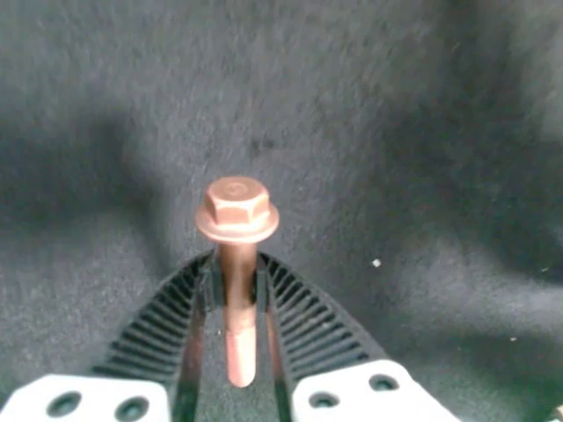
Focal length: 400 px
Q: Which is closest to the camera between the copper bolt at (237,211) and the spot at pixel (367,342)?
A: Should be the spot at pixel (367,342).
Q: The spot at pixel (524,184) or the spot at pixel (75,212), farther from camera?
A: The spot at pixel (524,184) sits farther back.
Q: Depth reading at the spot at pixel (405,46)?
A: The spot at pixel (405,46) sits about 6.5 inches away.
